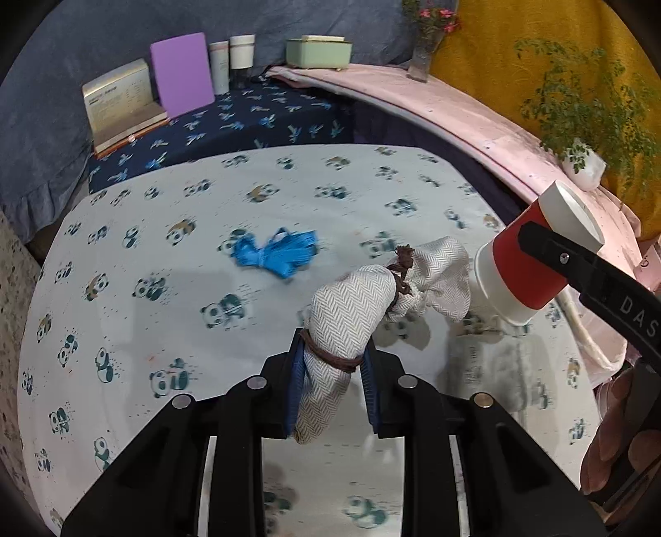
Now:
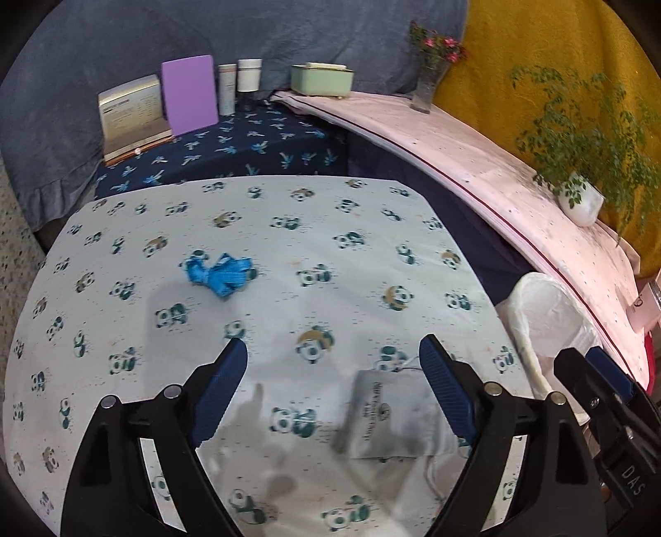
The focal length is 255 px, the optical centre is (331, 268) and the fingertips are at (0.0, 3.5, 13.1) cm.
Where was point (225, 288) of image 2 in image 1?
[290, 268]
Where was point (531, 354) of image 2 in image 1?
[573, 310]
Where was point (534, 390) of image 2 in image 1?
[579, 344]
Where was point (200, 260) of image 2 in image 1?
[249, 239]
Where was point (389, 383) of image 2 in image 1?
[480, 346]
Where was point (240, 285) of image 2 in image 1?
[304, 263]
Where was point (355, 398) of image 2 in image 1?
[454, 366]
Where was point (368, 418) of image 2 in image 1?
[470, 384]
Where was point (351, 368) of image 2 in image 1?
[440, 338]
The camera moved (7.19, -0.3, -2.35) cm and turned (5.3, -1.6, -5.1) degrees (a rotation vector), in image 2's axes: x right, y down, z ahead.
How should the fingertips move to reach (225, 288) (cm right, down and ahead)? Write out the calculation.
In image 1: (290, 268)
Lens distortion: too large to triangulate
Estimated depth ≈ 22.4 cm
Right of the camera ≈ -9.9 cm
Down from the camera ≈ 1.9 cm
Offset = (right, down, depth) - fingertips = (-9.9, 1.9, 22.4) - (0.0, 3.5, 13.1) = (-9.9, -1.6, 9.3) cm
Would the fingertips close on that exact spot? no
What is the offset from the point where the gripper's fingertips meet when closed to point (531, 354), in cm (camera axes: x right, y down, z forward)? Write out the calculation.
In image 1: (573, 310)
Lens distortion: too large to triangulate
Estimated depth ≈ 21.2 cm
Right of the camera ≈ 22.8 cm
Down from the camera ≈ 9.8 cm
Offset = (right, down, depth) - fingertips = (22.8, 9.8, 21.2) - (0.0, 3.5, 13.1) = (22.8, 6.3, 8.1) cm
Would the fingertips close on that exact spot? no
